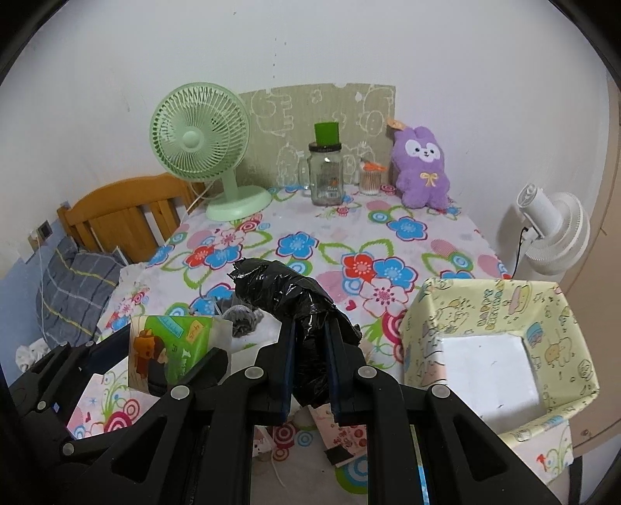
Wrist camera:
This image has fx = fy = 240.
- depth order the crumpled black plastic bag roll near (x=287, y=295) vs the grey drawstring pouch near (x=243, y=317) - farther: the grey drawstring pouch
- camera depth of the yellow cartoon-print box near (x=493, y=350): 21.1 cm
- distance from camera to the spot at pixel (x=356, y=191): 58.2 cm
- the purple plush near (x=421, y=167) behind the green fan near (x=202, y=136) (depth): 10.4 cm
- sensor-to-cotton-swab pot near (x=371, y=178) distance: 53.5 cm
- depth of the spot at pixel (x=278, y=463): 16.5 cm
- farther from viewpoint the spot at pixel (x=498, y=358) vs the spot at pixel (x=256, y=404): the spot at pixel (x=498, y=358)
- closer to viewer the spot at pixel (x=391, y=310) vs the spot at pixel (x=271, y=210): the spot at pixel (x=391, y=310)
